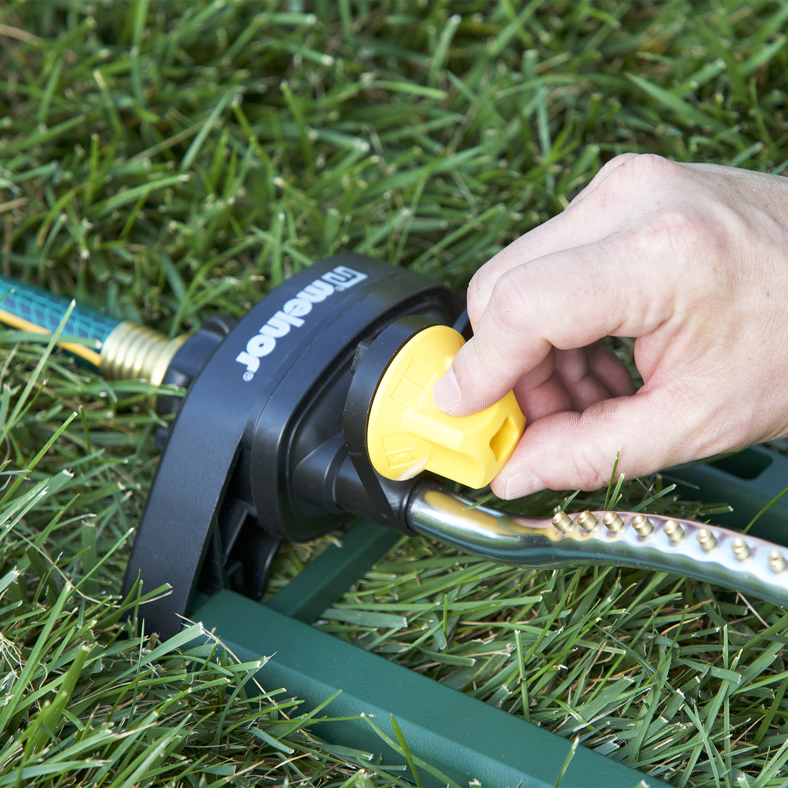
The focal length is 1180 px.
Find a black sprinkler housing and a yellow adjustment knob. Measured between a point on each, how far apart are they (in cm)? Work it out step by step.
Black sprinkler housing: at (278, 430), depth ≈ 40.7 cm
Yellow adjustment knob: at (431, 428), depth ≈ 38.5 cm
Offset across the image ≈ 5.2 cm
Depth offset = 40.7 - 38.5 = 2.2 cm
Distance = √(offset across the image² + depth offset²) = √(5.2² + 2.2²) = 5.6 cm
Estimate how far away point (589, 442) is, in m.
0.39
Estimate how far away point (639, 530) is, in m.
0.36
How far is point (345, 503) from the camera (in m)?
0.42
